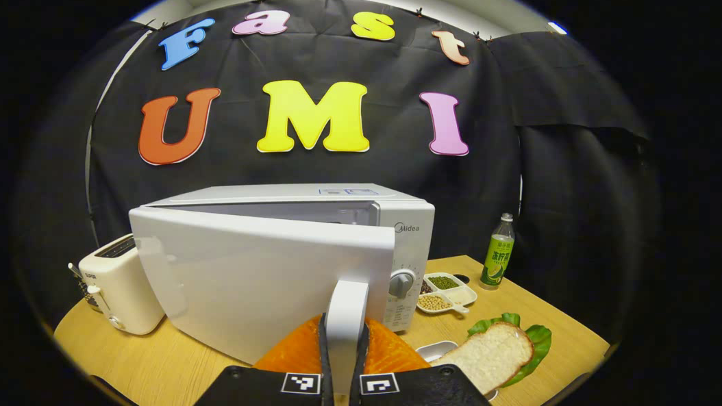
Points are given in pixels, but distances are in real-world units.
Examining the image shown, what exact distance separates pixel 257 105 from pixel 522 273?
1274 mm

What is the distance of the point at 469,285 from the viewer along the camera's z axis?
45.3cm

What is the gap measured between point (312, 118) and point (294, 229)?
60.1 centimetres

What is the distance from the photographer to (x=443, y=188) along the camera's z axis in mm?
735

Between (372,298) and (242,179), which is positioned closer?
(372,298)

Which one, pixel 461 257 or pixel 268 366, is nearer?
pixel 268 366

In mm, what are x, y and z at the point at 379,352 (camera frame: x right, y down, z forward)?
(11, 82, 83)

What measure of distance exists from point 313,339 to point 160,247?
178 millimetres

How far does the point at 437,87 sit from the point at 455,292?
0.805m

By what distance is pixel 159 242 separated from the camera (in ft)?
0.458

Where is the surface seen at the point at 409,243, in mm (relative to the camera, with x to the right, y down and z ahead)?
(59, 54, 254)

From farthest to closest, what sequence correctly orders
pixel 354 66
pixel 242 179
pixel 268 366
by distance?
1. pixel 354 66
2. pixel 242 179
3. pixel 268 366

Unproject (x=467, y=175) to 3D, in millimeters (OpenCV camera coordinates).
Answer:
(400, -124, 750)

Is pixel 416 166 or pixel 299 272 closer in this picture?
pixel 299 272

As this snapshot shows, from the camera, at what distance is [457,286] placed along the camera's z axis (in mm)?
429

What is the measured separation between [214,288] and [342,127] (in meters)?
0.632

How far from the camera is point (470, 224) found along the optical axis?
0.765 metres

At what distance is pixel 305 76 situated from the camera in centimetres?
60.6

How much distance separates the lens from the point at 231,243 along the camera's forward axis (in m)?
0.133

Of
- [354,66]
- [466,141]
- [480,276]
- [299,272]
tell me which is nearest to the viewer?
[299,272]

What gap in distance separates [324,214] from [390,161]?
504 mm

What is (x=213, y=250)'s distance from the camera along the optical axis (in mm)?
136

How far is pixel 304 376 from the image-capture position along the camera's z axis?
2.30 inches
